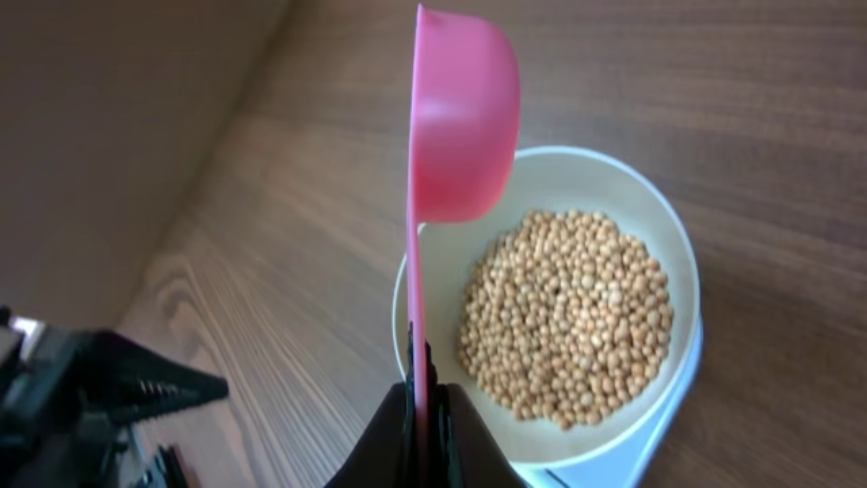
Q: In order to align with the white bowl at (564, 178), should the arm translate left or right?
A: right
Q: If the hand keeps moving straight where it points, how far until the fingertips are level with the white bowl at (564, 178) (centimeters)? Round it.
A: 18cm
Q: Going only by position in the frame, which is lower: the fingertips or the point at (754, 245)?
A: the fingertips
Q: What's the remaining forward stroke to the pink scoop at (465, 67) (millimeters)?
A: 42mm
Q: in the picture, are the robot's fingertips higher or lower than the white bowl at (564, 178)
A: lower
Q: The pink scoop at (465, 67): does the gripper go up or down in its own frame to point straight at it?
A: up
